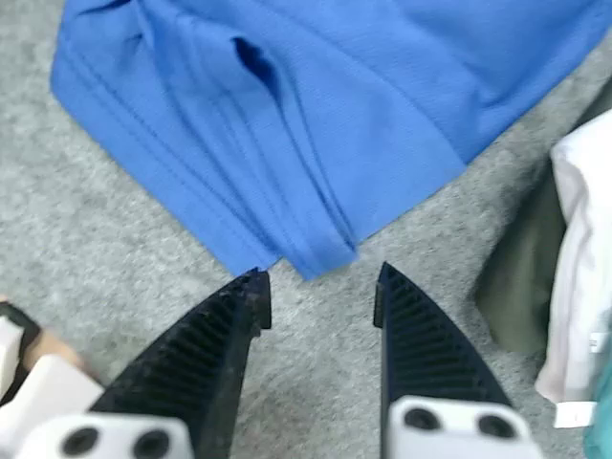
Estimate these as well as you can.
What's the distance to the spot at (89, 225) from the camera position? 16.6 centimetres
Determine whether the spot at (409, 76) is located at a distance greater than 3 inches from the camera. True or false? true
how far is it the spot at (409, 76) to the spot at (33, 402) 16.9 centimetres
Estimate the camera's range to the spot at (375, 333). 20.3 centimetres
